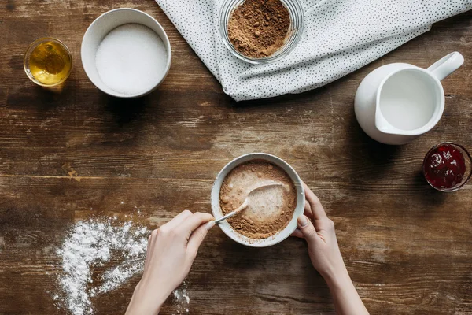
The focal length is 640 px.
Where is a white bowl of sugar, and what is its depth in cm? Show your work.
Position in the image: (126, 53)
Edge pixels: (90, 25), (163, 80)
Apparent size = sqrt((163 - 90)**2 + (80 - 25)**2) = 91 px
Real size ~ 13.5 cm
Distance = focal length * real size / apparent size = 640 * 13.5 / 91 = 94.9 cm
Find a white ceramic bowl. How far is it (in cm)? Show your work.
Position in the image: (226, 224)
Edge pixels: (242, 155), (272, 244)
Apparent size = sqrt((272 - 242)**2 + (244 - 155)**2) = 94 px
Real size ~ 13.1 cm
Distance = focal length * real size / apparent size = 640 * 13.1 / 94 = 89.2 cm
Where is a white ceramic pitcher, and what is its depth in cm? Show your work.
Position in the image: (403, 99)
Edge pixels: (360, 126), (463, 61)
Apparent size = sqrt((463 - 360)**2 + (126 - 61)**2) = 122 px
Real size ~ 17.3 cm
Distance = focal length * real size / apparent size = 640 * 17.3 / 122 = 90.8 cm
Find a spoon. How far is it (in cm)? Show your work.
Position in the image: (247, 199)
Edge pixels: (215, 224), (273, 180)
Apparent size = sqrt((273 - 215)**2 + (224 - 180)**2) = 73 px
Real size ~ 10.2 cm
Distance = focal length * real size / apparent size = 640 * 10.2 / 73 = 89.4 cm
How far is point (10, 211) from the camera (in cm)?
97.4
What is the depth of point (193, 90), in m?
0.97
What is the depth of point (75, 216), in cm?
97.0
